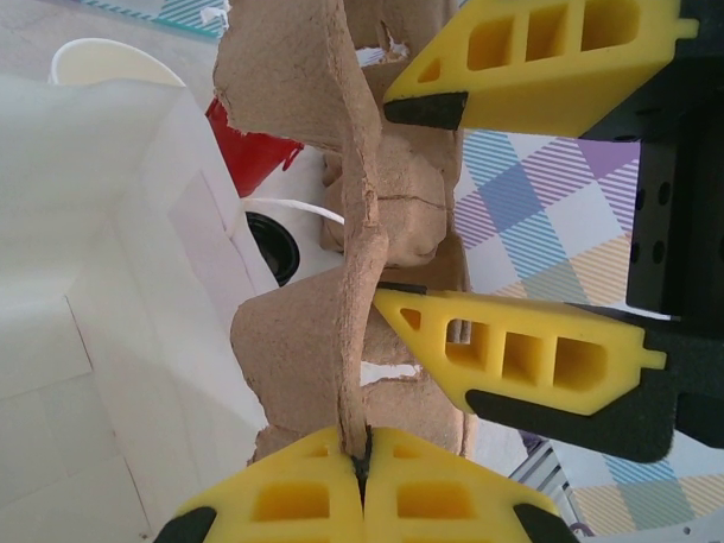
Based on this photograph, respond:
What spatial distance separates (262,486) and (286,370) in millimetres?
48

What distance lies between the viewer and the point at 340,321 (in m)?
0.077

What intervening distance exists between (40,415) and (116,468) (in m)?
0.070

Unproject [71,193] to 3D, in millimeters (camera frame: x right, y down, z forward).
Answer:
(-154, -42, 245)

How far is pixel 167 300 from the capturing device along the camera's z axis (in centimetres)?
27.0

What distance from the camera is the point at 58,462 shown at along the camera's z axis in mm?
341

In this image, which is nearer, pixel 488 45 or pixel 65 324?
pixel 488 45

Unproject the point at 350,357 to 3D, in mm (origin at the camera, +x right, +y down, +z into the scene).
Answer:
(-2, 14, 75)

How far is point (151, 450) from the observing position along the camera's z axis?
1.139ft

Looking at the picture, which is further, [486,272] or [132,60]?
[486,272]

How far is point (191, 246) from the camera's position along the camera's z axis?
0.238m

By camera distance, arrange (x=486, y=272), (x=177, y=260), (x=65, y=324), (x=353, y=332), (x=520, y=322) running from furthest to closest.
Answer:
(x=486, y=272) > (x=65, y=324) > (x=177, y=260) > (x=520, y=322) > (x=353, y=332)

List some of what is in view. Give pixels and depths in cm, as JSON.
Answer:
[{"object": "open white paper bag", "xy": [93, 252], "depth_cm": 32.3}]

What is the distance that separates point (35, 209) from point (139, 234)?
5.2 cm

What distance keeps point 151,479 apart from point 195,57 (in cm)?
51.2

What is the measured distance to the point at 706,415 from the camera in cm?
8.4

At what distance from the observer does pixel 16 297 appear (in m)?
0.360

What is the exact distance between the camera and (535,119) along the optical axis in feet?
0.398
